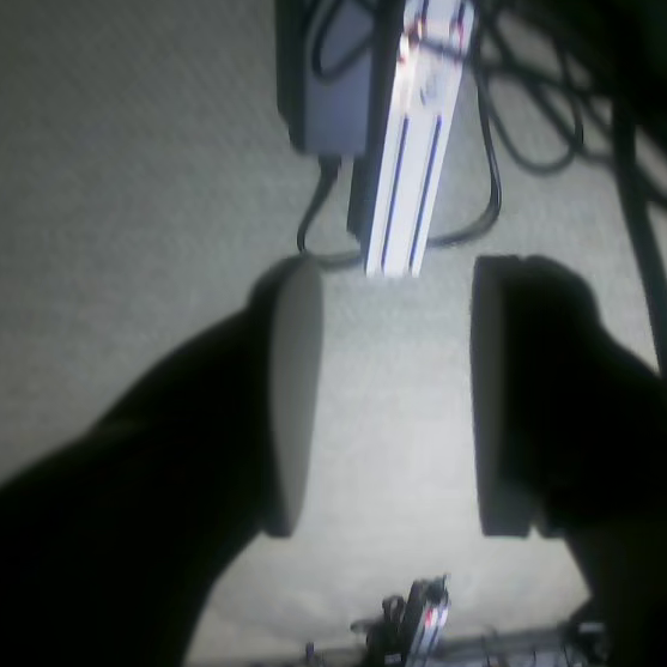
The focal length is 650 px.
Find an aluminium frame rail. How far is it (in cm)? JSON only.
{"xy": [416, 135], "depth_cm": 58.1}
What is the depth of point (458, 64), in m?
0.540
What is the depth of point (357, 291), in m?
0.740
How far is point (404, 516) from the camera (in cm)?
109.8
